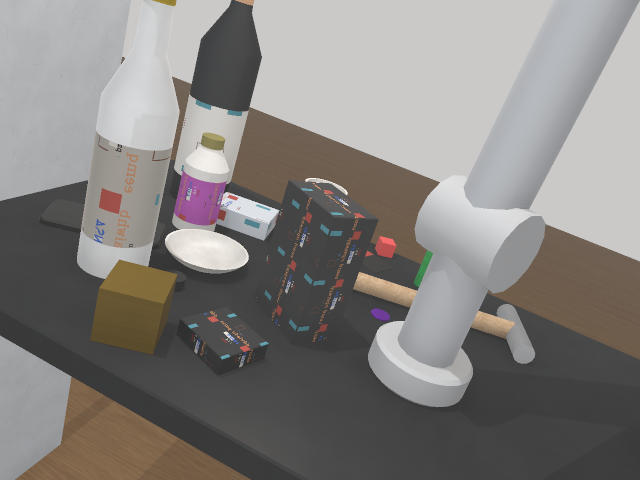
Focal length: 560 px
Has pixel (461, 305) got more than 20 cm of space between it and the camera? -> yes
Depth order question: does pixel (238, 178) come after the cube at (385, 247) going away from the camera? -> yes
So how far away from us is the bottle at (202, 185) in this picture in centimeters? No need to be exact. -> 73 cm
Where along the depth axis is pixel (297, 164), counting from the camera in centimeters? No need to be exact. -> 424 cm
In terms of depth, which comes first from the camera: pixel (222, 361) or the bowl at (206, 250)? -> pixel (222, 361)
does pixel (313, 359) sit further than 30 cm away from the lens -> yes
